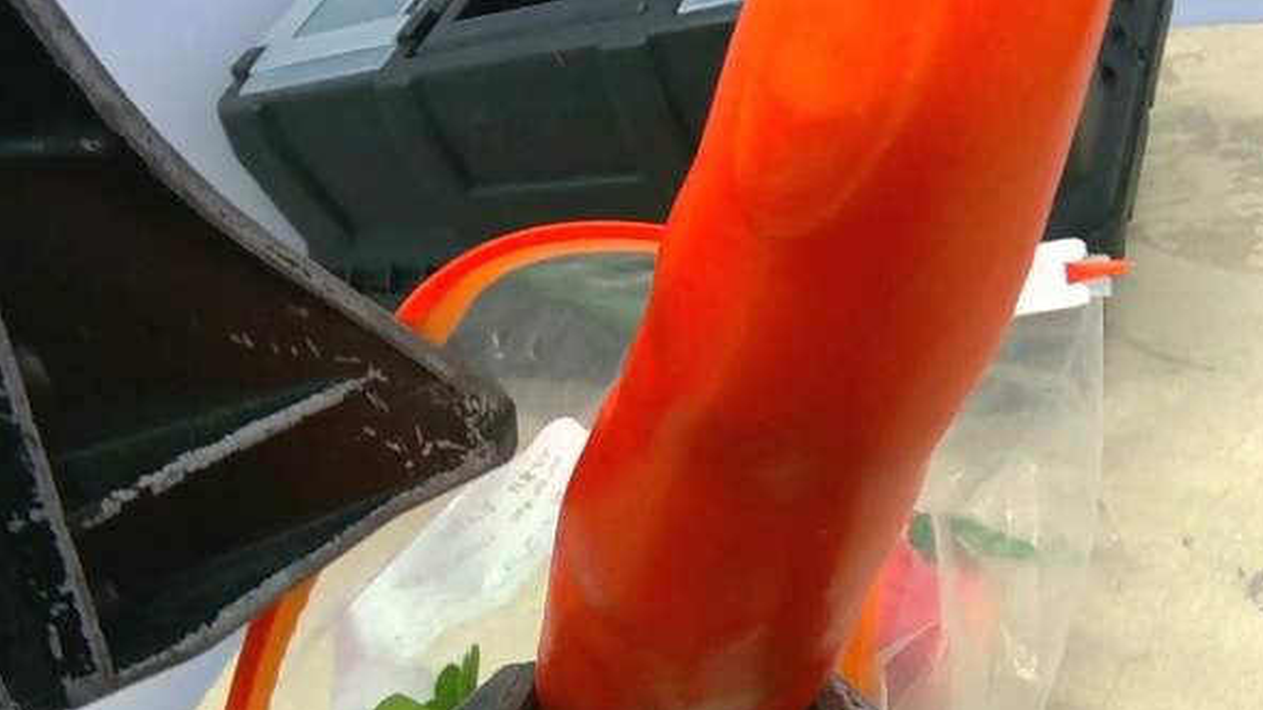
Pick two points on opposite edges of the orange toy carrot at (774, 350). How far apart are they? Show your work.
Physical size ≈ 2.6 cm
Edges: (649, 305), (951, 415)
Size in pixels = √((951 − 649)² + (415 − 305)²) = 321 px
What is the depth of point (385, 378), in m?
0.14
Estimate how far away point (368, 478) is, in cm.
14.7
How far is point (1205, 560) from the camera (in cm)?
35.2
